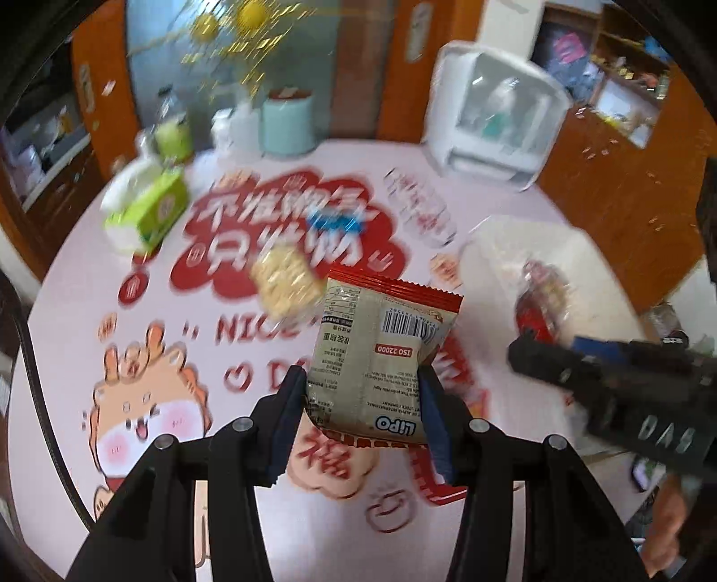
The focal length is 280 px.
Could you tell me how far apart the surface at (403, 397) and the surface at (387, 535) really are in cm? That's roughly 18 centimeters.
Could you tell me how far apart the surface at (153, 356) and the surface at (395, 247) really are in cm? That's roughly 33 centimeters.
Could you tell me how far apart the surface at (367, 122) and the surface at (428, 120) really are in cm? That's roughly 15 centimeters.
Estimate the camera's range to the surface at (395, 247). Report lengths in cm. About 37 centimeters from the camera.
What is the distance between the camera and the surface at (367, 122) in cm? It's about 57 centimeters away.
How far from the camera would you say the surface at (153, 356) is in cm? That's 24 centimeters.
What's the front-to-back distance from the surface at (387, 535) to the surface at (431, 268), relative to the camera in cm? 18 centimeters, approximately.
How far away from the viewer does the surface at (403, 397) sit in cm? It's about 11 centimeters away.
